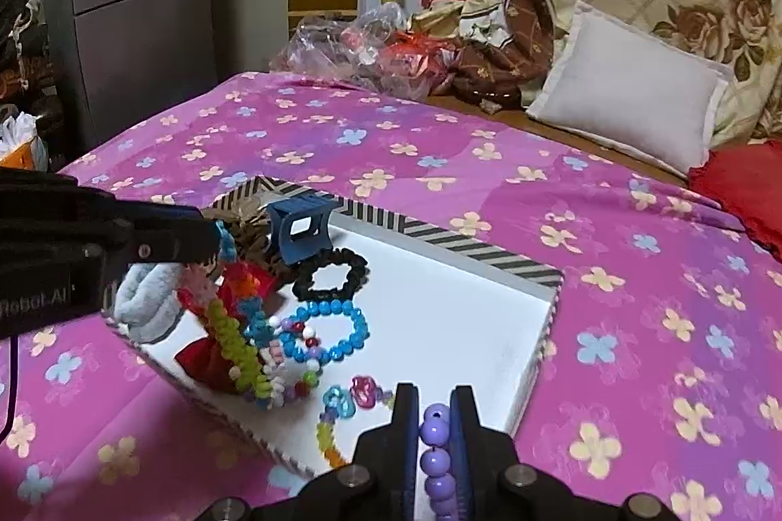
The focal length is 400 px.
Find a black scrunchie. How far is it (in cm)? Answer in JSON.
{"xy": [304, 289], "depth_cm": 31.4}
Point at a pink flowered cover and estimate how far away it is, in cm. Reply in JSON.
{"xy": [703, 381], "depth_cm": 28.1}
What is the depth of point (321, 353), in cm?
26.9
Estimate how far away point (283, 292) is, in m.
0.32
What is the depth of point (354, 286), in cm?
32.4
